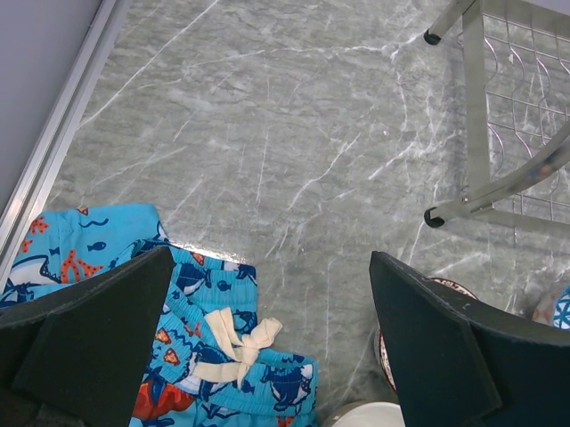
What's the distance to pixel (202, 257) from the camera position, in cm? Number only.
32.8

Could you check if pixel (507, 398) is closer to the camera than 2 cm?
No

dist pixel (39, 74) to pixel (28, 320), in cm? Number only.
36.9

Check: pixel (181, 47) nearer than 97 cm to camera?
Yes

how far is pixel (507, 398) from pixel (181, 47) in real life
(Unit: cm) Number only.
42.9

Give the 3D distance separating pixel (115, 96) and pixel (202, 257). (Unit: cm) Number only.
19.4

Please tell me the depth of pixel (39, 74) as seen from the camera. (Unit: cm) Number only.
34.3

Work out which of pixel (492, 23) and pixel (115, 96) is closer to the camera.
pixel (115, 96)

